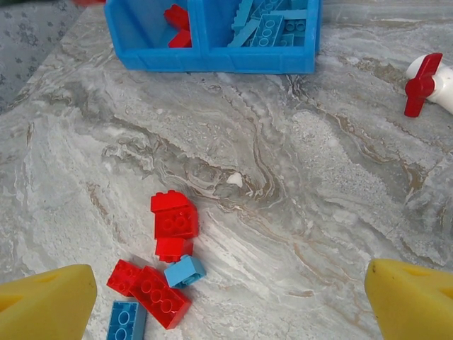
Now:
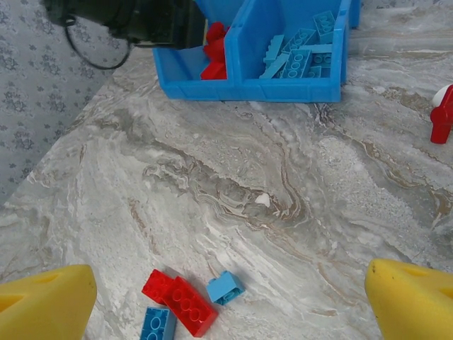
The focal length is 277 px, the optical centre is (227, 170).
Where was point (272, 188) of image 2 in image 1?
[245, 167]
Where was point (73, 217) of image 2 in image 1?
[23, 206]
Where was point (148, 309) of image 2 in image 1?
[115, 303]
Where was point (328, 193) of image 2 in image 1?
[303, 171]
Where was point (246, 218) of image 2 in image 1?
[218, 200]
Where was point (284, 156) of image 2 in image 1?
[256, 132]
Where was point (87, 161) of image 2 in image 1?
[36, 141]
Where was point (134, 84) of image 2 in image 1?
[86, 53]
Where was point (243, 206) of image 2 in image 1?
[214, 187]
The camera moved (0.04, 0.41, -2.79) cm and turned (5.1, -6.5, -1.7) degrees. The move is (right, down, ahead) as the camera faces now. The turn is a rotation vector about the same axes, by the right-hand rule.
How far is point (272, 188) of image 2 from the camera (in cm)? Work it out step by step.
In image 1: (245, 167)
Lens distortion: small
Corrected for the turn = (245, 167) rotated by (-5.1, 6.5, 1.7) degrees = (277, 193)
Shift in x = 277 - 272 = 5 px, too small to triangulate
Estimated depth ≈ 37.6 cm
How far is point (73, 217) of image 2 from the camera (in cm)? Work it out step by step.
In image 1: (23, 206)
Lens distortion: small
Corrected for the turn = (23, 206) rotated by (-5.1, 6.5, 1.7) degrees = (64, 223)
Shift in x = 64 - 73 = -9 px, too small to triangulate
Estimated depth ≈ 48.1 cm
